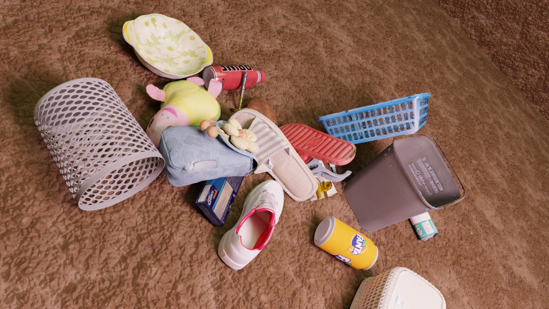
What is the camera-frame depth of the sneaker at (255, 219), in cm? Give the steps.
Opposite edges: (279, 183), (228, 266)
True size across the line of sight ≈ 20.5 cm
Size in the image = √((279 - 228)² + (266 - 183)²) = 97 px
Focal length ≈ 390 px
Depth = focal length · true size / size in the image = 390 · 20.5 / 97 = 82.4 cm
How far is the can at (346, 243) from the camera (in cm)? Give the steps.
Opposite edges: (317, 227), (375, 262)
True size across the line of sight ≈ 16.1 cm
Size in the image = √((375 - 317)² + (262 - 227)²) = 68 px
Depth = focal length · true size / size in the image = 390 · 16.1 / 68 = 92.3 cm
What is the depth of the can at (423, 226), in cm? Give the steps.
Opposite edges: (418, 214), (430, 238)
True size across the line of sight ≈ 7.7 cm
Size in the image = √((430 - 418)² + (238 - 214)²) = 27 px
Depth = focal length · true size / size in the image = 390 · 7.7 / 27 = 111.2 cm
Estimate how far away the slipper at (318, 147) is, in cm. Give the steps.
Opposite edges: (279, 128), (354, 157)
True size across the line of sight ≈ 19.9 cm
Size in the image = √((354 - 279)² + (157 - 128)²) = 80 px
Depth = focal length · true size / size in the image = 390 · 19.9 / 80 = 97.0 cm
